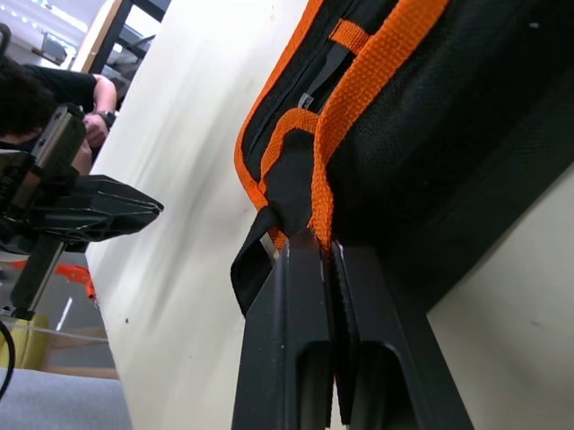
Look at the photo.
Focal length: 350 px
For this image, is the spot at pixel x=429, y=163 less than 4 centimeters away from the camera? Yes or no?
No.
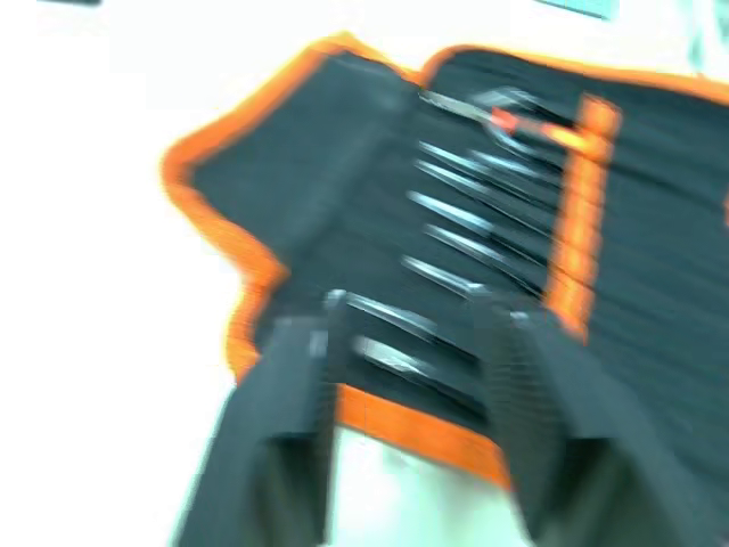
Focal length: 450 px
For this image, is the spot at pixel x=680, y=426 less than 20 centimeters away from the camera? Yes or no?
Yes.
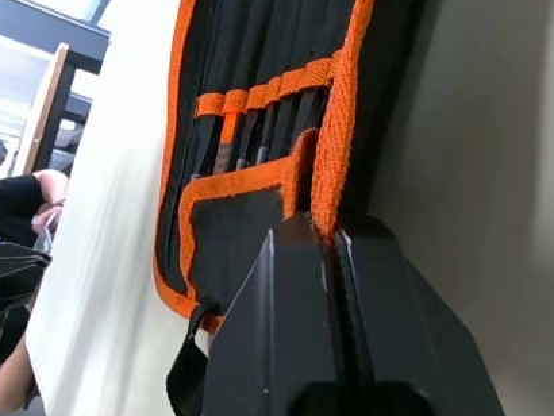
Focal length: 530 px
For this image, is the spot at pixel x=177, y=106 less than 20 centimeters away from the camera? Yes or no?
No.
